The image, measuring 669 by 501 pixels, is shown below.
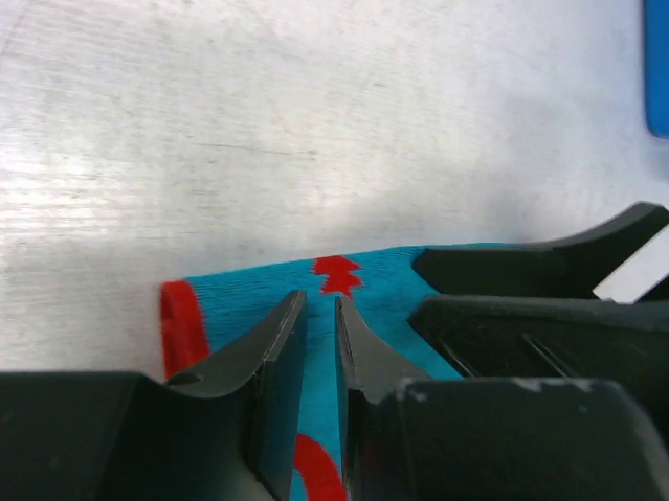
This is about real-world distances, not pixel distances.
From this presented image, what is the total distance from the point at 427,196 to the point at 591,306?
12.5 centimetres

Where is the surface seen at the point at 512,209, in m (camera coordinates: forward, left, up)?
(0.284, -0.123, 0.028)

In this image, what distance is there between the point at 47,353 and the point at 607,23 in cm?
46.5

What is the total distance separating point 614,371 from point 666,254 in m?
0.40

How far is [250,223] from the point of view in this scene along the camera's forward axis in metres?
0.18

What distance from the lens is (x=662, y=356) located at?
12.3 cm

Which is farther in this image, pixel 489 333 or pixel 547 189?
pixel 547 189

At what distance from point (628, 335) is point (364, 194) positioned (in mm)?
130

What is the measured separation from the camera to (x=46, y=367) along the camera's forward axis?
5.53 inches

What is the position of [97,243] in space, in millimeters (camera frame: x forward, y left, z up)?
(149, 87, 3)

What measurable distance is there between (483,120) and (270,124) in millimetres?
152

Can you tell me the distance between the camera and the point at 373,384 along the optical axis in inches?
2.82

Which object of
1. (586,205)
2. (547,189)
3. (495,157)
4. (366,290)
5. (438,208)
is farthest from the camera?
(586,205)

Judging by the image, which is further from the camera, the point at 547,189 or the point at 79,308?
the point at 547,189

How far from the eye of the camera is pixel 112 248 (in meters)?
0.15

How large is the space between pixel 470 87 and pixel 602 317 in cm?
18.5

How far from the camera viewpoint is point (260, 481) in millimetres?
71

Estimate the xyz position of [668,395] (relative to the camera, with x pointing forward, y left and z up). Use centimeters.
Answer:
(12.6, -10.3, -4.5)

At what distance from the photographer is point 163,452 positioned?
0.126 feet

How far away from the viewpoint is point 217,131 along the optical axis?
0.17 meters

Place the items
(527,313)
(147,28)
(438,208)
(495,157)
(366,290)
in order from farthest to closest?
(495,157) → (438,208) → (366,290) → (147,28) → (527,313)

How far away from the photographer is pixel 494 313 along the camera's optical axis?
0.13 meters

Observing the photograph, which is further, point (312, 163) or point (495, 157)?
point (495, 157)
